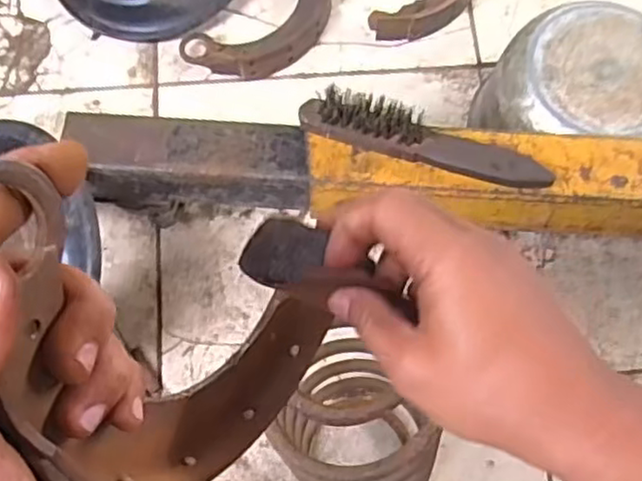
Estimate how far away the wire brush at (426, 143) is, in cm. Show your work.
Edges: (299, 108), (552, 173)
True size across the line of sight ~ 23.5 cm
Apparent size = sqrt((552 - 299)**2 + (173 - 108)**2) = 261 px
Focal length ~ 690 px
Depth = focal length * true size / apparent size = 690 * 23.5 / 261 = 62.1 cm
